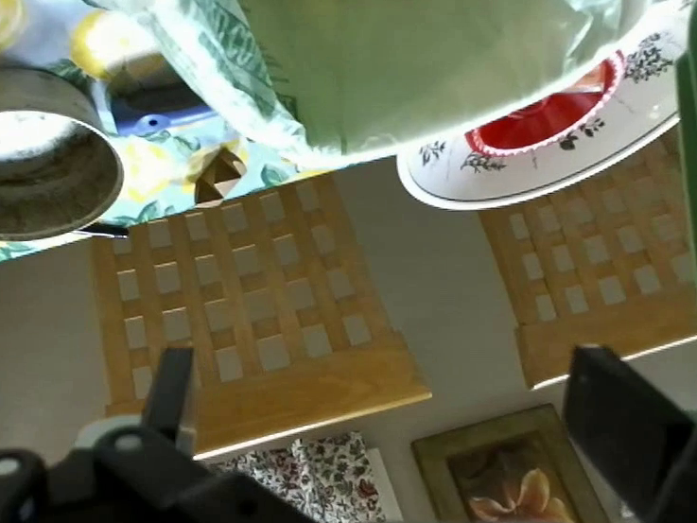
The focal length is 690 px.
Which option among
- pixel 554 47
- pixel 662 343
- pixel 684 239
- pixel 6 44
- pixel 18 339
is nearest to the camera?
pixel 554 47

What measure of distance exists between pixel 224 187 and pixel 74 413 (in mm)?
886

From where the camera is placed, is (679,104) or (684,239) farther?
(684,239)

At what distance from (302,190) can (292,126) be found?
0.661 metres

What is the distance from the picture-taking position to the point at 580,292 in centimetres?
110.8

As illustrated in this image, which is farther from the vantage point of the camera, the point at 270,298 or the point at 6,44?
the point at 270,298

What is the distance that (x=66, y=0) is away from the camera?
1.545 feet

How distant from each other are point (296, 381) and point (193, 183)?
1.049 ft

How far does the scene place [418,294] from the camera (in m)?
1.486

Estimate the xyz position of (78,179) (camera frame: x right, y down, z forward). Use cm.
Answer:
(-24.5, -7.5, 60.8)

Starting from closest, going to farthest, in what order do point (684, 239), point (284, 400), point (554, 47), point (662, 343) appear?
1. point (554, 47)
2. point (284, 400)
3. point (662, 343)
4. point (684, 239)

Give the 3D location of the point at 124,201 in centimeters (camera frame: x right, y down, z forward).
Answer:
(-22.8, -6.1, 68.6)

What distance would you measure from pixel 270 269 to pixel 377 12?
591 millimetres

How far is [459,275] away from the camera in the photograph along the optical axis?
1.479 m

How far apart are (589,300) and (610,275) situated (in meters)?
0.053

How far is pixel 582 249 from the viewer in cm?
113.5

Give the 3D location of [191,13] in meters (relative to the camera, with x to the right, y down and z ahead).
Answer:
(-0.060, -0.095, 0.263)

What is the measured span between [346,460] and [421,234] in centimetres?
48.8

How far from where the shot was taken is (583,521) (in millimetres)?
1322

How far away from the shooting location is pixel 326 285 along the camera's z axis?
3.113 feet

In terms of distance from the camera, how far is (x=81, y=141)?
586 millimetres

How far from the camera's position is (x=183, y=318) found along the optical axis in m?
0.918

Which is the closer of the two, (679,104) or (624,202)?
(679,104)
